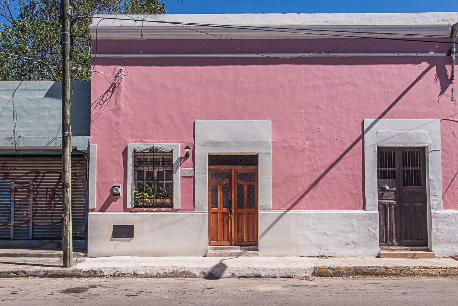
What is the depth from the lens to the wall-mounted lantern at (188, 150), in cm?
975.8
